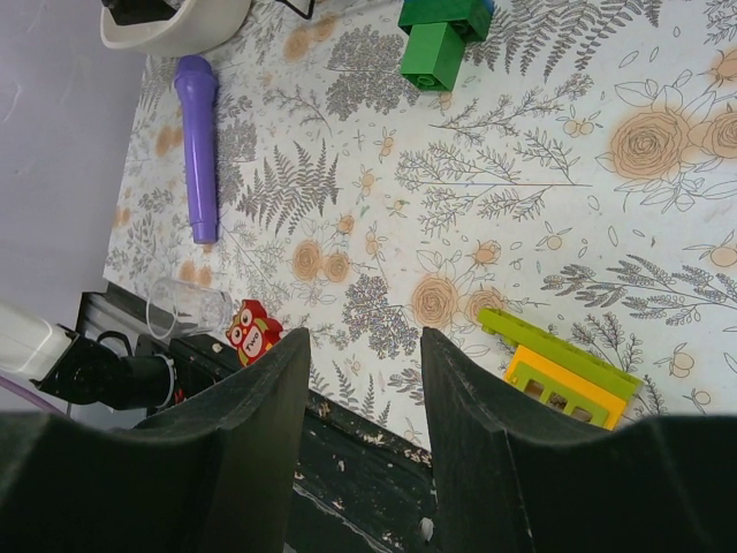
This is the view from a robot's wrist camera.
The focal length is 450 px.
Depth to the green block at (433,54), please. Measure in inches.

13.0 inches

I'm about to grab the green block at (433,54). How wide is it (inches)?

1.7 inches

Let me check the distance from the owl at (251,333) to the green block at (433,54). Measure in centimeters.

29.8 centimeters

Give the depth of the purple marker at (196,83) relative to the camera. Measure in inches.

21.0 inches

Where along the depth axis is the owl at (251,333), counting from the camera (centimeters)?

44.9 centimeters

